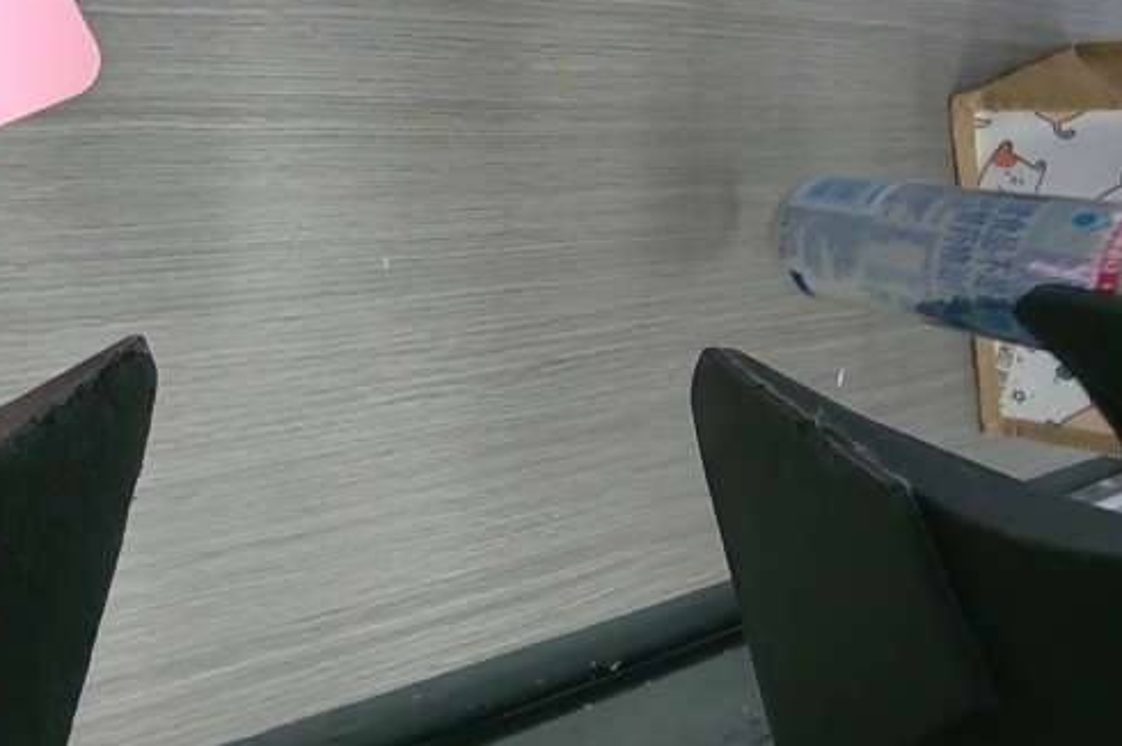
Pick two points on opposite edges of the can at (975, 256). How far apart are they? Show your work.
Physical span ~ 5.0 cm
Endpoints: (969, 331), (982, 190)
Span in the image = sqrt((982 - 969)**2 + (331 - 190)**2) = 142 px
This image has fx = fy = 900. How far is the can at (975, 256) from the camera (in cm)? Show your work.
Depth = focal length * physical span / span in the image = 900 * 5.0 / 142 = 31.7 cm
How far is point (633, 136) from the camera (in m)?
0.39
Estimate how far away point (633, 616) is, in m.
0.43
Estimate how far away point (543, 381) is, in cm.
38.1
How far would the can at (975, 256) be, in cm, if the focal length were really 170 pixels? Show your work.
Depth = focal length * physical span / span in the image = 170 * 5.0 / 142 = 6.0 cm
